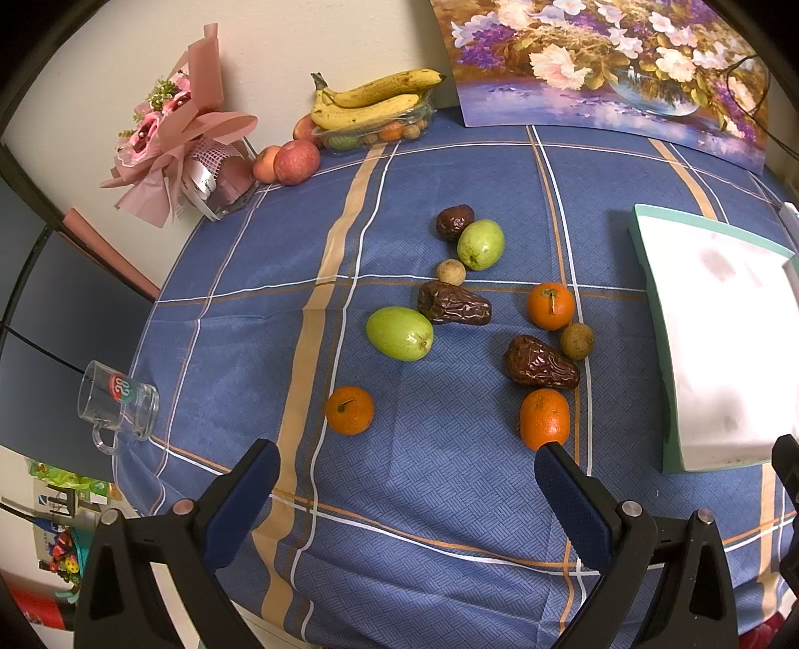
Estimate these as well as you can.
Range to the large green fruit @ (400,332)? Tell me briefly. Estimated at 21.1cm.
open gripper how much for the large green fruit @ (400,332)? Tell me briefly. It measures about 5.0cm.
